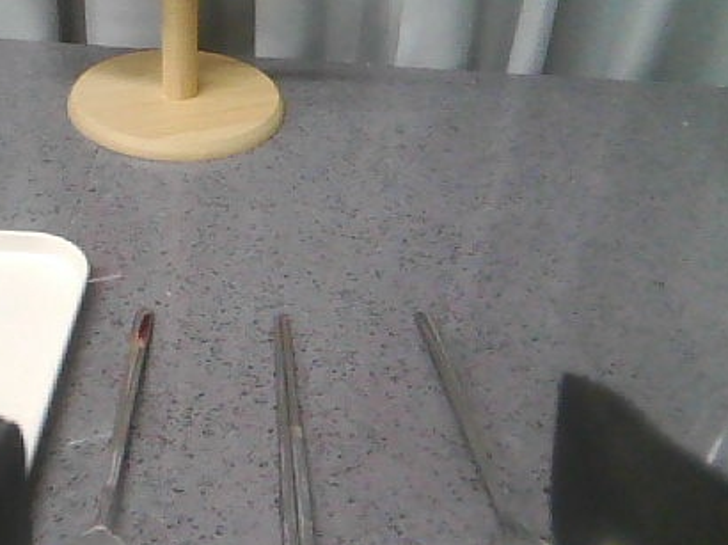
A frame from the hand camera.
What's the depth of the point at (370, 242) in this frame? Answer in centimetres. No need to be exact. 51 centimeters
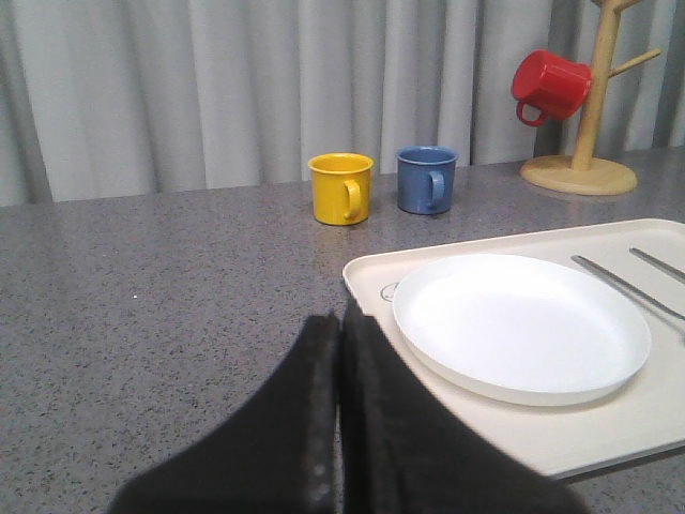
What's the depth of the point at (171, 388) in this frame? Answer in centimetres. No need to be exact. 36 centimeters
